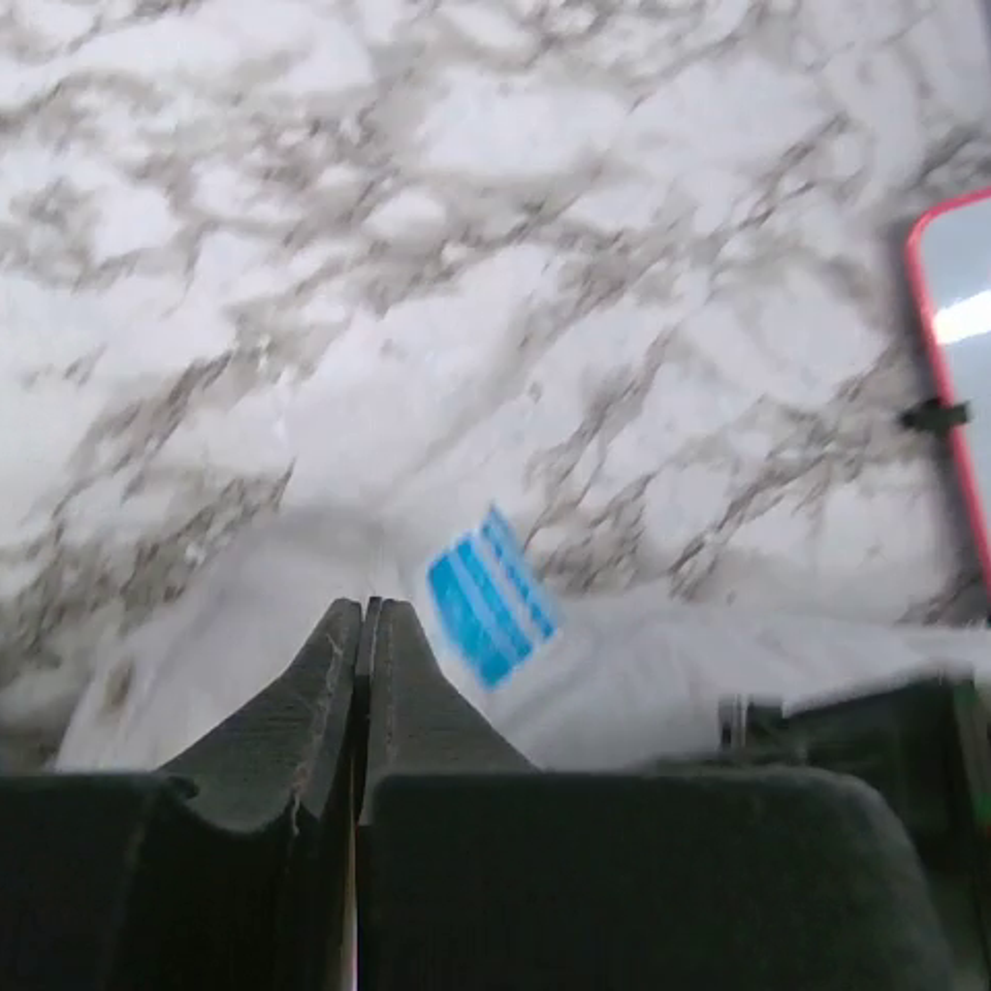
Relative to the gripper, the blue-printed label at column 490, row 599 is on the right.
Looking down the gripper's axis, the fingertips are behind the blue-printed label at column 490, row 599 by 7 centimeters.
